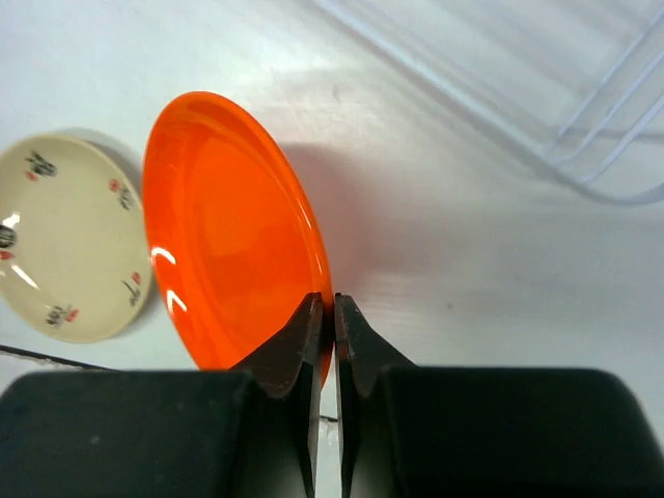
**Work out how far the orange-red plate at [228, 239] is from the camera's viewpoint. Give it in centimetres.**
20.0 cm

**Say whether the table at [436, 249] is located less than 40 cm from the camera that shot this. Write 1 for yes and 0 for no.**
1

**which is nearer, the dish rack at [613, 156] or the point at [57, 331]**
The dish rack at [613, 156]

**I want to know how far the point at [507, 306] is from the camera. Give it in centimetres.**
24.0 cm

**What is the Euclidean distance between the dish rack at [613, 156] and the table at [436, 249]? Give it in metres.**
0.104 m

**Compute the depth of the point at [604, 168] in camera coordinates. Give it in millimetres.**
216 mm

